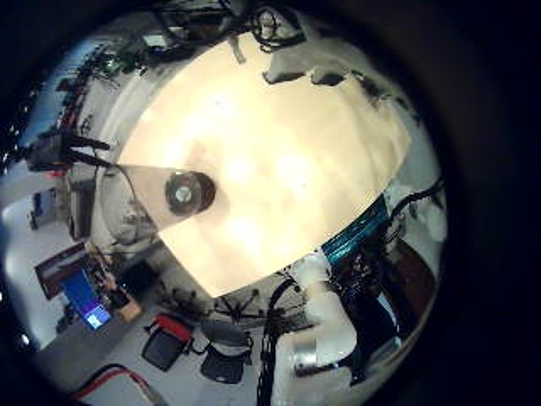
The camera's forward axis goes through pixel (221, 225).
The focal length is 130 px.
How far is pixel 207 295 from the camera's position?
1.568m

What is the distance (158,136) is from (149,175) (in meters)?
0.339

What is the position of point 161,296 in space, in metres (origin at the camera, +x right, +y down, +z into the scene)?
(-1.072, 1.305, 1.967)

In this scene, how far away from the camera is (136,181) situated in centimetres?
12.4

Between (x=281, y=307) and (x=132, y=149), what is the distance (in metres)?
1.989

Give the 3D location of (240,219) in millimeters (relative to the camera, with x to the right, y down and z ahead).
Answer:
(58, -17, 360)

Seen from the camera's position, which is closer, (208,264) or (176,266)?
(208,264)

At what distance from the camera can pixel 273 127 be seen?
25.8 cm

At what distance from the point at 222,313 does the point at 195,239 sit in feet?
4.760

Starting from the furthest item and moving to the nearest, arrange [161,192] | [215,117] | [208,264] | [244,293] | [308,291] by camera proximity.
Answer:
[244,293] → [208,264] → [215,117] → [308,291] → [161,192]

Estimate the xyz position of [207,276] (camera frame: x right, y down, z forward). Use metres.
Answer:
(-0.053, 0.201, 0.468)

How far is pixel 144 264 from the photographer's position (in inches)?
71.14

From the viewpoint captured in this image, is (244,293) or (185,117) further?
(244,293)

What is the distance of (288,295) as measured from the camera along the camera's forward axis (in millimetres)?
1259

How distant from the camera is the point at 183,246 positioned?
457 millimetres

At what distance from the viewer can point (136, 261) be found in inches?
36.40

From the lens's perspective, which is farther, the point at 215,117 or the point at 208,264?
the point at 208,264

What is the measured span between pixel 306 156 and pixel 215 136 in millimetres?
250

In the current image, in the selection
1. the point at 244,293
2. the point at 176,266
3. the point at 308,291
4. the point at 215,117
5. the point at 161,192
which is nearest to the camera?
the point at 161,192

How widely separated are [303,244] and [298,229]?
0.167 feet

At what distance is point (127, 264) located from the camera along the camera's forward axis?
0.857 meters

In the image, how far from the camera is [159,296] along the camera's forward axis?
1992 millimetres

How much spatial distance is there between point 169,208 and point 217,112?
1.047 feet
